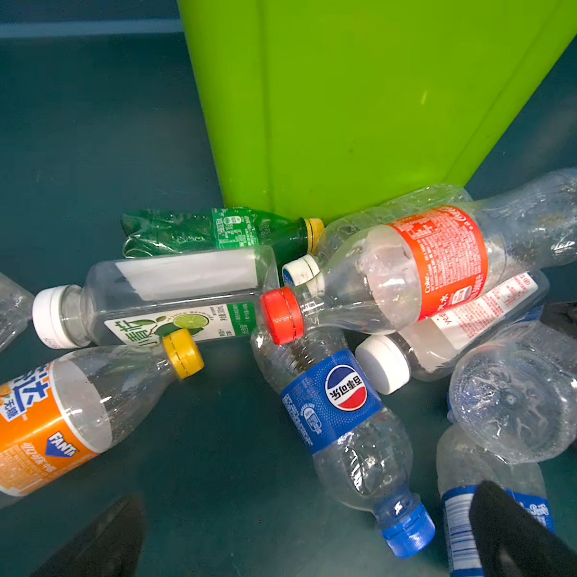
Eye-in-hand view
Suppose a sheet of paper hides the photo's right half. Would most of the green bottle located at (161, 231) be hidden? No
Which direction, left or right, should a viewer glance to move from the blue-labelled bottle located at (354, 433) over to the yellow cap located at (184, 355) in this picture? Left
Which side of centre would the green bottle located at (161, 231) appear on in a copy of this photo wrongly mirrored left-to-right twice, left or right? Left
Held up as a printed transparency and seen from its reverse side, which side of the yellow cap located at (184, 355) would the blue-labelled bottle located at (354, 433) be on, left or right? Left
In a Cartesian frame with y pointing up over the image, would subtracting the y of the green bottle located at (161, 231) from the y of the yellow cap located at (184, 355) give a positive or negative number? Negative
